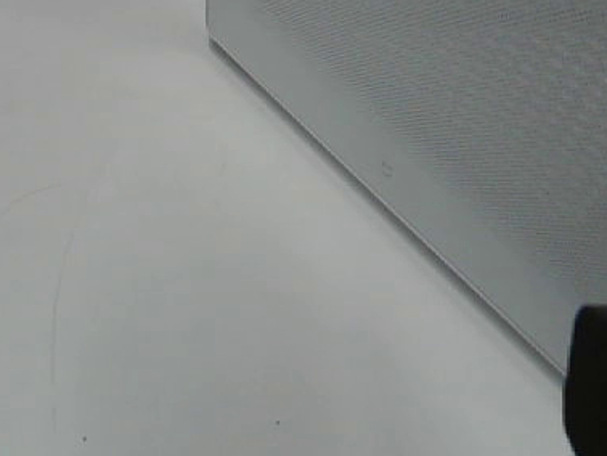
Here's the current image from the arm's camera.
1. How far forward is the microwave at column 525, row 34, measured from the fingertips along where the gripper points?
Approx. 21.6 centimetres.
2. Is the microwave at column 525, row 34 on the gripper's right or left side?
Should be right.
